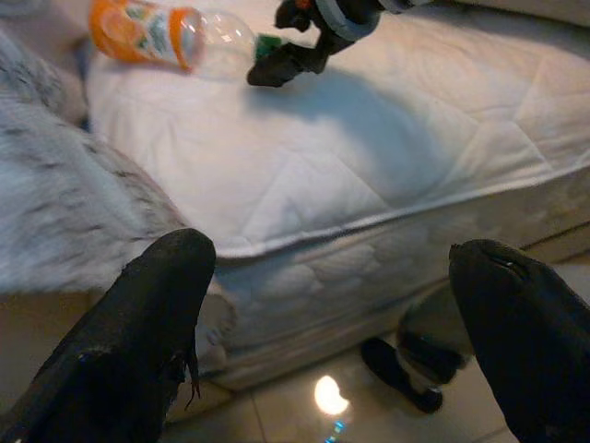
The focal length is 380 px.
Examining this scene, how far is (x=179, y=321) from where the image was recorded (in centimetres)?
8.0

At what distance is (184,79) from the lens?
372 millimetres

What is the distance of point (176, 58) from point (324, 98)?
0.150m

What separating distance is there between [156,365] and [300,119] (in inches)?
12.29

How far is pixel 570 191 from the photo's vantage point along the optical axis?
0.503m

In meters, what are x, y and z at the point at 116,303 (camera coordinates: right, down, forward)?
(-0.031, 0.014, 0.066)

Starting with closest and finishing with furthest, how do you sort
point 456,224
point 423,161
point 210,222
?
point 210,222 < point 423,161 < point 456,224

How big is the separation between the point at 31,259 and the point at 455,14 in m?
0.475

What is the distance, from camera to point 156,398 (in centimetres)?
6.9

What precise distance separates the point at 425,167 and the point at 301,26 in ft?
0.586

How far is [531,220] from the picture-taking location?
533 millimetres

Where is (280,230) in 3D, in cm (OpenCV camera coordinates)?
(-1.3, 0.5, 34.2)

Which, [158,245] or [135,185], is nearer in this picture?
[158,245]

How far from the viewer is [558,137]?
1.377 ft

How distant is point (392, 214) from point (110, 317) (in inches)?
14.25

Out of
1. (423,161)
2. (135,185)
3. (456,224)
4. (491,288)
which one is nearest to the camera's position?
(491,288)

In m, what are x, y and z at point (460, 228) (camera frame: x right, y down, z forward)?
(0.207, 0.005, 0.477)

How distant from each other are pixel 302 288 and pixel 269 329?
97 millimetres

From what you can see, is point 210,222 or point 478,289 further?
point 210,222

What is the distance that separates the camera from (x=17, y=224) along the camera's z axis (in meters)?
0.153

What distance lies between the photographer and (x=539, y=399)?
0.067 m

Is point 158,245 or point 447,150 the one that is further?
point 447,150

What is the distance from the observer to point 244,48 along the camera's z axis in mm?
393
